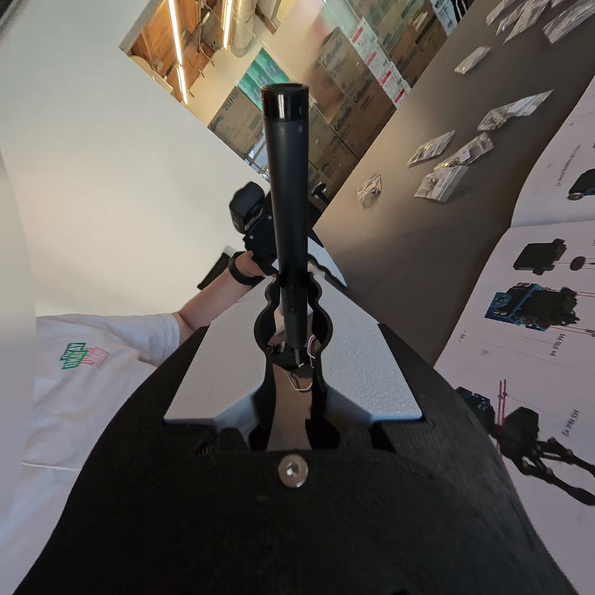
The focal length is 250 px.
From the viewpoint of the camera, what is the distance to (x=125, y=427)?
0.062 meters

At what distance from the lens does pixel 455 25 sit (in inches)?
108.18

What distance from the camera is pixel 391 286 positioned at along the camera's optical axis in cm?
28.4

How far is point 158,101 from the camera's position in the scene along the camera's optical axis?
1986 millimetres

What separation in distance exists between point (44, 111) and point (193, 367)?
282.2cm

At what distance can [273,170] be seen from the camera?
98 mm

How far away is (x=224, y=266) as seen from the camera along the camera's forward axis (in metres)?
2.428

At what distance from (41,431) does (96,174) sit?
2461 millimetres

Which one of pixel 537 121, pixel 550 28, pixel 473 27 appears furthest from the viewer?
pixel 473 27

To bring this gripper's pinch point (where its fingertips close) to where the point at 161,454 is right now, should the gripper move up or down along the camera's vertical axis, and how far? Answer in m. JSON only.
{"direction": "down", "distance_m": 0.049}

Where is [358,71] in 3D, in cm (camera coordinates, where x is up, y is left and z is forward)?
(228.5, -61.8, 252.0)

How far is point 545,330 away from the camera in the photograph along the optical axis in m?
0.156

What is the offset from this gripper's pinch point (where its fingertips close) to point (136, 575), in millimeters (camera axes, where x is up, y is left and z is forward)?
(-56, 23, -115)

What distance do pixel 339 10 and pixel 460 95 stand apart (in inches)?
120.07

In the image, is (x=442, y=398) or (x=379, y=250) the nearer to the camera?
(x=442, y=398)

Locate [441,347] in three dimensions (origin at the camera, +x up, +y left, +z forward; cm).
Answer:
(-4.0, -11.7, 20.3)

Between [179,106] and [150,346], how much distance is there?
2.417 meters

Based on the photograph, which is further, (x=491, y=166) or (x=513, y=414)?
(x=491, y=166)

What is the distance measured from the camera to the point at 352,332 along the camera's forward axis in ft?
0.297

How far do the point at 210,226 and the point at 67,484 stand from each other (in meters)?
2.363

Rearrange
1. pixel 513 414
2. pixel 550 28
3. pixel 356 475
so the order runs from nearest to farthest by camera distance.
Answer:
1. pixel 356 475
2. pixel 513 414
3. pixel 550 28

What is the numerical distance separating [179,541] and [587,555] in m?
0.171

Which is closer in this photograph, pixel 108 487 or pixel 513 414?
pixel 108 487

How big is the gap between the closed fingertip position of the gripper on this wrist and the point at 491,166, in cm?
26.8

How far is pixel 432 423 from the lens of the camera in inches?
2.46

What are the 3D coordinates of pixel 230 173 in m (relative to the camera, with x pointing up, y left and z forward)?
(1.137, 0.613, 2.282)

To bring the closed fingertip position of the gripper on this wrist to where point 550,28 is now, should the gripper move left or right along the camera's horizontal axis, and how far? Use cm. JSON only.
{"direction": "right", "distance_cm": 31.6}
